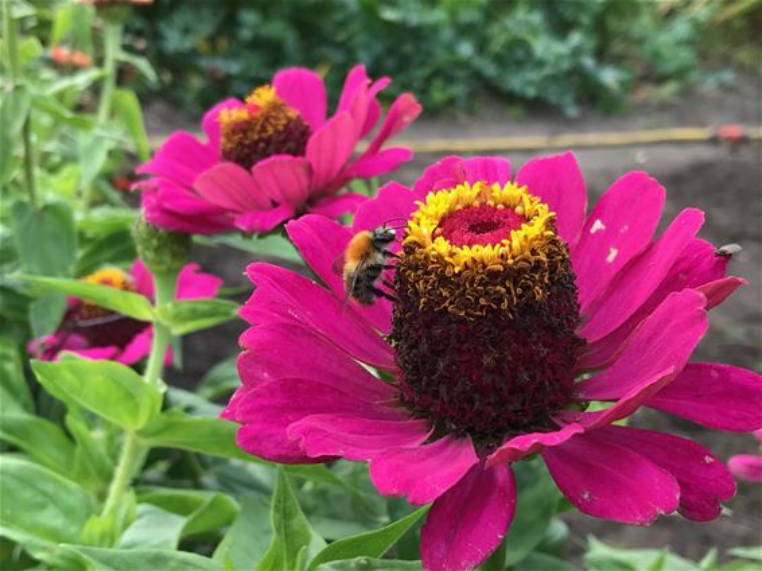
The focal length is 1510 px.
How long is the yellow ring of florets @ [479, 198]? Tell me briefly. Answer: 2.4 centimeters or so.
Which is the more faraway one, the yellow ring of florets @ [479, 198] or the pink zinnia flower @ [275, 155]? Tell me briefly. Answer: the pink zinnia flower
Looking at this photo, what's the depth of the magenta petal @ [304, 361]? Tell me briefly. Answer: It's 24.7 centimeters away.
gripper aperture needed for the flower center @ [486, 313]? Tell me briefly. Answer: About 3.0 centimeters.
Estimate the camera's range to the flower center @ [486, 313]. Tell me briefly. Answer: 24.2 centimeters from the camera.
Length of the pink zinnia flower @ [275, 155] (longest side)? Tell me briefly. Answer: 6.2 centimeters or so.
